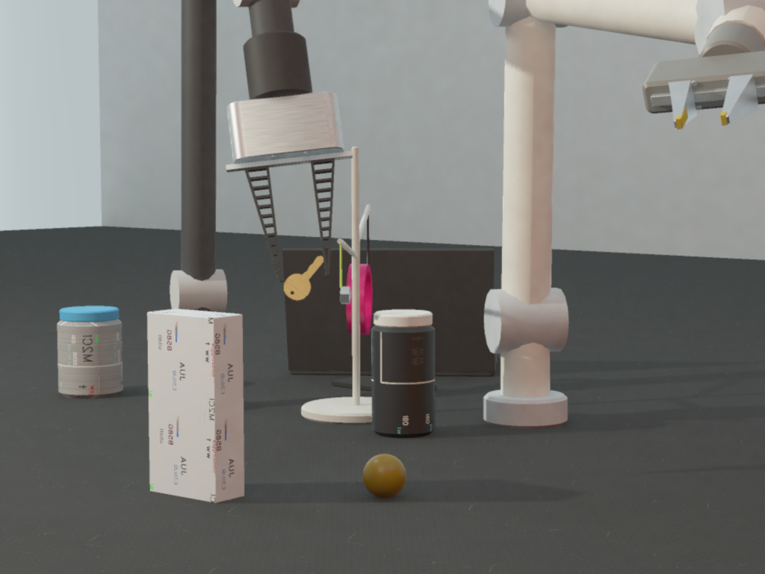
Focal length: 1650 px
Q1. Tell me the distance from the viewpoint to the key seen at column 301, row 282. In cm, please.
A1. 169 cm

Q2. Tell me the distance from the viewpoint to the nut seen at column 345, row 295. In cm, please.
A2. 193 cm

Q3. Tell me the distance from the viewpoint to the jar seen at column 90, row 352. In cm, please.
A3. 225 cm

